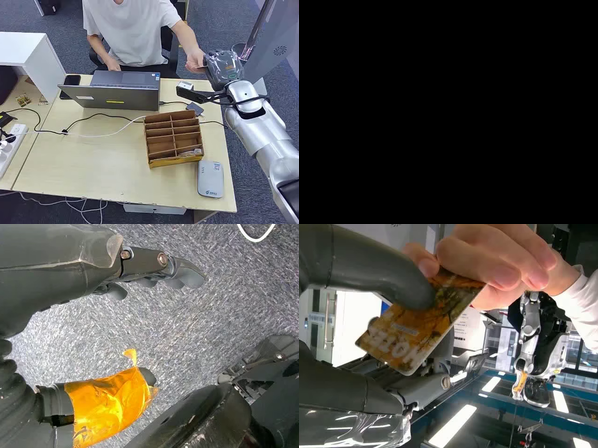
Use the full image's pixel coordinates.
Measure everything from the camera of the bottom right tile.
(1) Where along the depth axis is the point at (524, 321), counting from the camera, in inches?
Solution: 67.3 in.
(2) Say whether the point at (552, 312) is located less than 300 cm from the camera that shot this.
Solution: Yes.
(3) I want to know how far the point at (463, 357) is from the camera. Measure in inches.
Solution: 318.6 in.
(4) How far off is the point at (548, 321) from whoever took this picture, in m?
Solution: 1.753 m.
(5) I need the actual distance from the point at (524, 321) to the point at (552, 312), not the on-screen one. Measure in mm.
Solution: 260 mm.
